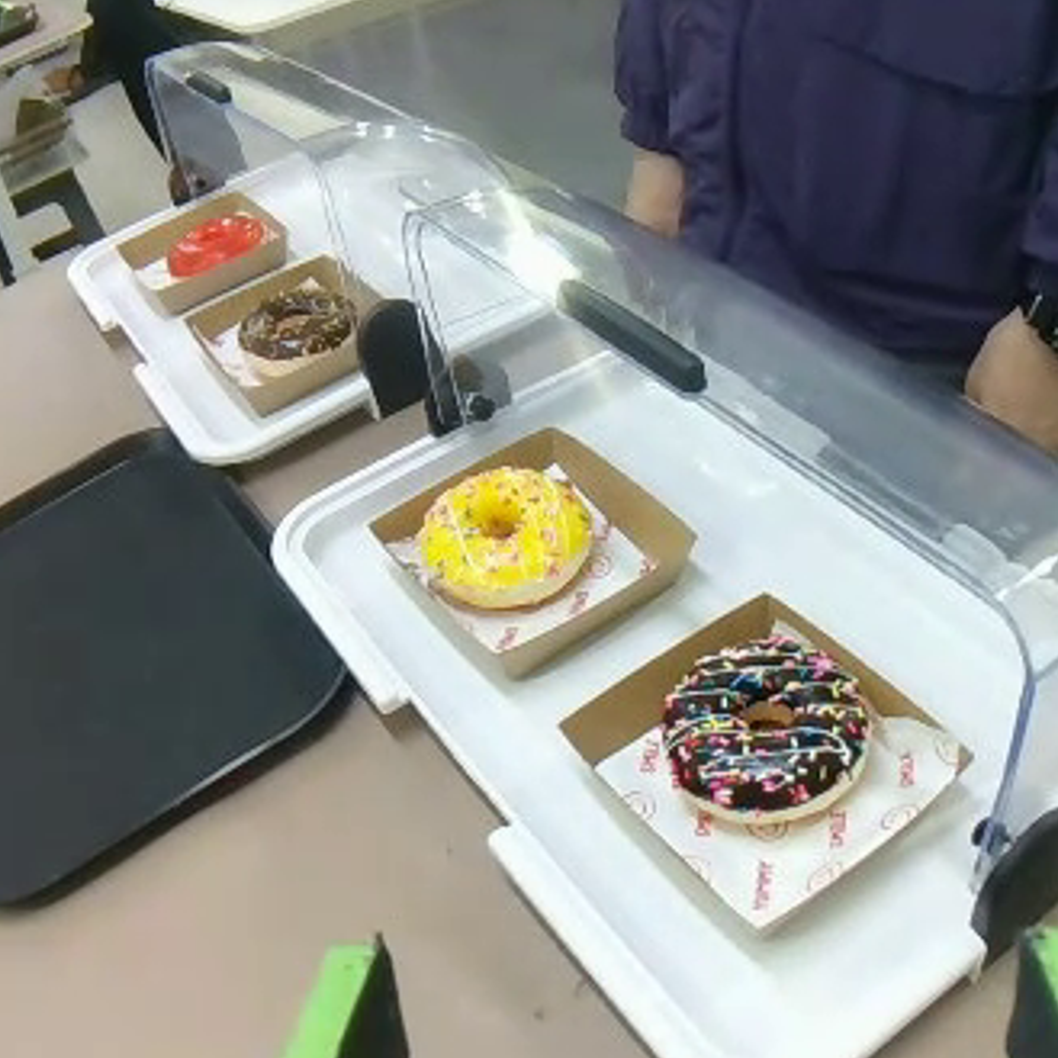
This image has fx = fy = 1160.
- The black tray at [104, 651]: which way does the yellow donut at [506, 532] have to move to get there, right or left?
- Left
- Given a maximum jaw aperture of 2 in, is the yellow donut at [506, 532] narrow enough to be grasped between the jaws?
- No
